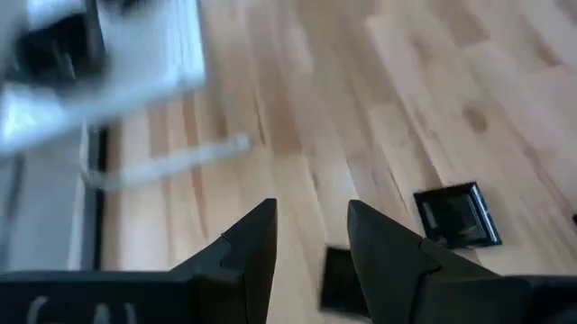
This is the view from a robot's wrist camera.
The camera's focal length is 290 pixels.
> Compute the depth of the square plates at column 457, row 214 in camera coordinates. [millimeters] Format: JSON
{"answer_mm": 285}
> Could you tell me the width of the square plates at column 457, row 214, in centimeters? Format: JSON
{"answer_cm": 6.3}
